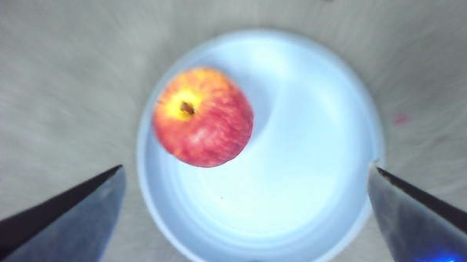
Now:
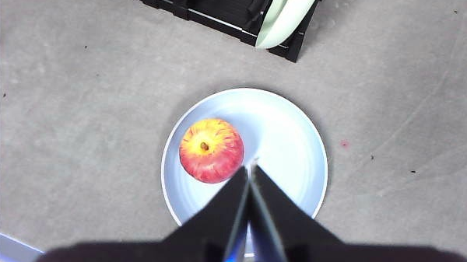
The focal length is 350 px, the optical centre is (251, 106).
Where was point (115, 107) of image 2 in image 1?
[69, 59]
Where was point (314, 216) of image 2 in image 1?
[356, 222]
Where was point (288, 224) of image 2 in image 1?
on the gripper
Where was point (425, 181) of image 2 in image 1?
out of view
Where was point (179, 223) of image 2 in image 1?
[166, 231]
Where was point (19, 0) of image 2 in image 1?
out of view
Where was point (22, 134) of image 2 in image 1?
out of view
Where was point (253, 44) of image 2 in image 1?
out of view
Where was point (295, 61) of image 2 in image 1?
out of view
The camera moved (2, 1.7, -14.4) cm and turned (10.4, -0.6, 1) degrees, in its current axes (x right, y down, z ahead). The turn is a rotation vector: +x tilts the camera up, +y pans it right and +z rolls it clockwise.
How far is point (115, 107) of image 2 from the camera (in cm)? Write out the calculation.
Same point in image 1: (69, 59)
Lens distortion: small
Without the rotation = (69, 59) rotated by (-10.4, 0.6, -1) degrees = (75, 126)
Disparity in x = 75 − 115 = -40 px
Pixels from centre = 75 − 251 = -176 px
Depth = (focal length × move right − pixels from centre × move ahead) ÷ disparity = (350 × 2 − (-176) × (-14.4)) ÷ (-40) = (700 − 2534.4) ÷ (-40) = -1834.4 ÷ (-40) = 45.9 cm
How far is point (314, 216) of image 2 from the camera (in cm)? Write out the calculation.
Same point in image 1: (356, 222)
Lens distortion: small
Without the rotation = (356, 222) rotated by (-10.4, 0.6, -1) degrees = (372, 296)
Disparity in y = 296 − 216 = 80 px
Pixels from centre = 296 − 106 = 190 px
Depth = (focal length × move down − pixels from centre × move ahead) ÷ disparity = (350 × 1.7 − 190 × (-14.4)) ÷ 80 = (595 − (-2736)) ÷ 80 = 3331 ÷ 80 = 41.6 cm
